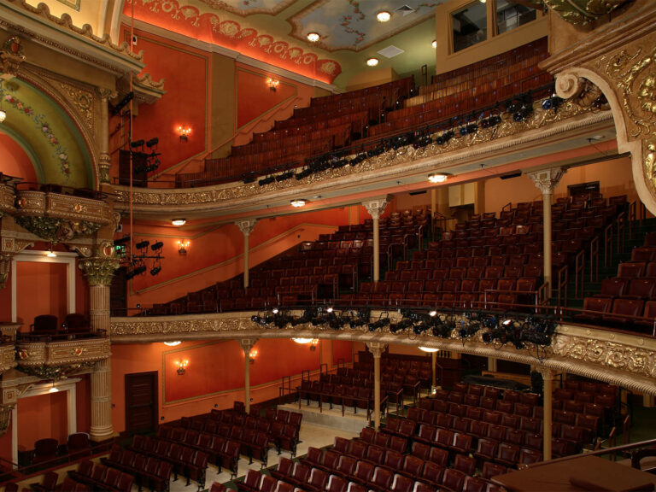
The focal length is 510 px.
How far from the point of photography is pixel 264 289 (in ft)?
48.3

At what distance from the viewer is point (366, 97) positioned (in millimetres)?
17189

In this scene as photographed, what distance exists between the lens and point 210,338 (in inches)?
549

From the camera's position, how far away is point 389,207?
21901 millimetres

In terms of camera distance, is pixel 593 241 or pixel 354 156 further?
pixel 354 156

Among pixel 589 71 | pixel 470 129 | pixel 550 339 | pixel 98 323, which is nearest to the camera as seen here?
pixel 589 71

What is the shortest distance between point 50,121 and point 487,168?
10169 mm

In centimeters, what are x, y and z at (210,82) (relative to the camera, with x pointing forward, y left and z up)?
(1650, 383, 532)

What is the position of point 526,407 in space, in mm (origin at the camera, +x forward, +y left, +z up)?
(10755, -3987, -3254)

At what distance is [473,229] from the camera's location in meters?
14.0

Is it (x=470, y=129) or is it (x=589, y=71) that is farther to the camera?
(x=470, y=129)

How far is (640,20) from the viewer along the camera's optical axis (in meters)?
3.19

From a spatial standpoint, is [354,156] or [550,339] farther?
[354,156]

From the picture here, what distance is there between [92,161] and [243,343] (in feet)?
20.4

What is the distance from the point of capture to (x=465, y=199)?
19295 millimetres

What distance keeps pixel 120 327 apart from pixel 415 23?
13.5 metres

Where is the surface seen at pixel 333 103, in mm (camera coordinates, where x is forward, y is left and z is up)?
(18104, -172, 4982)

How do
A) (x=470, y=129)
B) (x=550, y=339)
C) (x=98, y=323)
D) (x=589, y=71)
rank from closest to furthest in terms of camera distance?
(x=589, y=71), (x=550, y=339), (x=470, y=129), (x=98, y=323)

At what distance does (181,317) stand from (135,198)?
3.44 m

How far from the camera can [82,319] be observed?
1218cm

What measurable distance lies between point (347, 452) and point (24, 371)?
7.01 m

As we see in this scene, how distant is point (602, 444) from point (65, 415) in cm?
1163

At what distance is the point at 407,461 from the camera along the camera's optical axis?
895 centimetres
